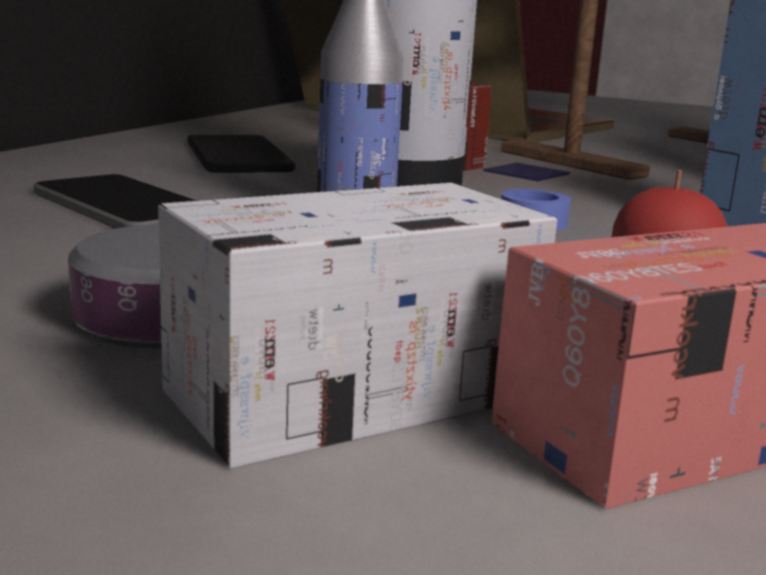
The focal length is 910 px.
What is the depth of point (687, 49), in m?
2.09
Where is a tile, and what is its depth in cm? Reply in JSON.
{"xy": [527, 172], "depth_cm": 82.5}
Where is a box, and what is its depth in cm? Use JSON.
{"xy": [333, 312], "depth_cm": 29.7}
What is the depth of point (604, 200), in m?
0.73
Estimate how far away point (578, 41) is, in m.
0.85
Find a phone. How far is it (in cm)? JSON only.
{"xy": [238, 153], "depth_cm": 80.6}
